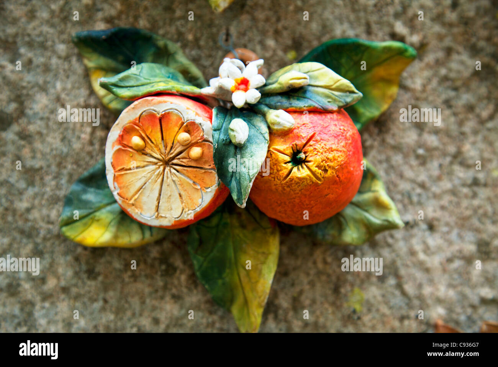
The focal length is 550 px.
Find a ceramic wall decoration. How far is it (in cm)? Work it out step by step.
Position in the image: (234, 154)
Opposite edges: (77, 179), (361, 144)
Size in the image = √((361 - 77)² + (179 - 144)²) = 286 px
Actual size ≈ 14.3 cm
Depth = focal length × actual size / size in the image = 550 × 14.3 / 286 = 27.5 cm
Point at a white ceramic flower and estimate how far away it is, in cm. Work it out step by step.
Position in the image: (237, 82)
Opposite edges: (201, 91), (262, 76)
Size in the image = √((262 - 201)² + (91 - 76)²) = 63 px
Actual size ≈ 3.1 cm
Depth = focal length × actual size / size in the image = 550 × 3.1 / 63 = 27.1 cm
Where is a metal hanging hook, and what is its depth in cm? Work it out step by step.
Position in the image: (227, 42)
Opposite edges: (221, 31), (236, 58)
Size in the image = √((236 - 221)² + (58 - 31)²) = 31 px
Actual size ≈ 1.8 cm
Depth = focal length × actual size / size in the image = 550 × 1.8 / 31 = 31.9 cm
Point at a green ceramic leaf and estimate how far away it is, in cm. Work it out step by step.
Position in the image: (127, 53)
Opposite edges: (79, 51), (200, 71)
Size in the image = √((200 - 79)² + (71 - 51)²) = 123 px
Actual size ≈ 6.8 cm
Depth = focal length × actual size / size in the image = 550 × 6.8 / 123 = 30.4 cm
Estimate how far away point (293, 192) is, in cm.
26.0
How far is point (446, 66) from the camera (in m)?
0.339
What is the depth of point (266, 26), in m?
0.325
